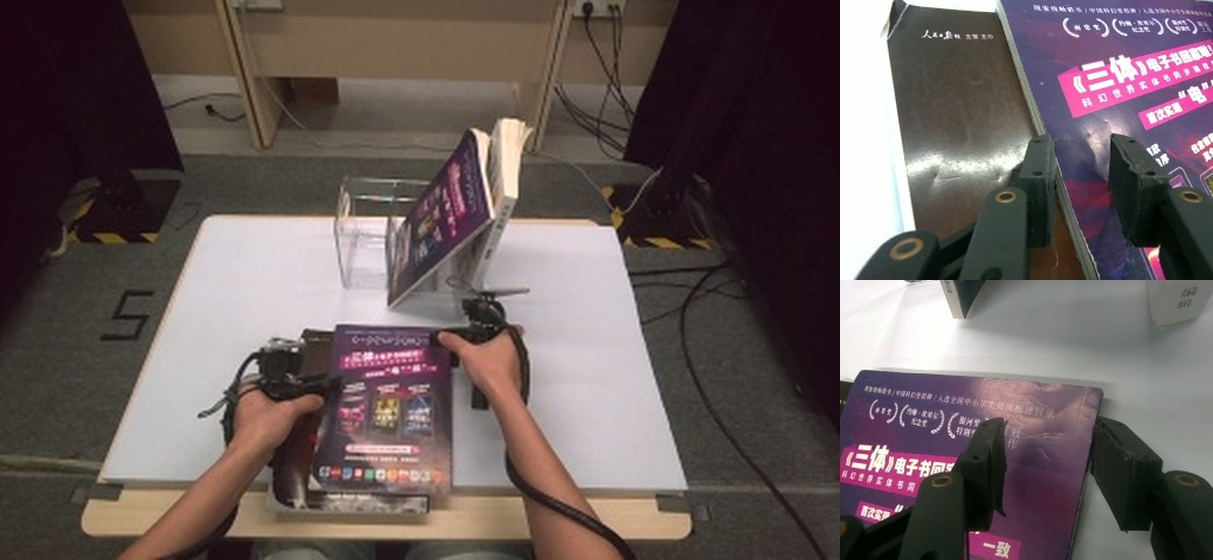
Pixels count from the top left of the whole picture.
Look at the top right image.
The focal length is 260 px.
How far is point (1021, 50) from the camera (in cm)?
12.5
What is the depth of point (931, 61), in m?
0.115
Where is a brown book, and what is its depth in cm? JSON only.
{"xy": [957, 119], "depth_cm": 10.8}
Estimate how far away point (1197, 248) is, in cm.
5.1
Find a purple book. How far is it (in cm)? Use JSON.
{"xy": [1167, 113], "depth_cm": 14.3}
